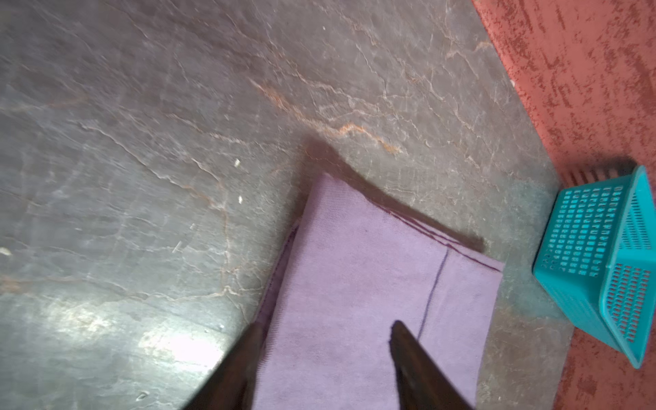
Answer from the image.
distance the trousers at [355, 283] to the point at [306, 343] (metres): 0.065
the trousers at [355, 283] distance to camera (metres): 0.222
the point at [450, 242] vs the point at [219, 74] depth delta (metres): 0.109
the point at [333, 140] depth from viewpoint (metres): 0.237
the point at [306, 343] depth from viewpoint (metres): 0.195
depth to the point at [543, 66] (metres): 0.371
distance from camera to the point at [113, 147] (metres): 0.158
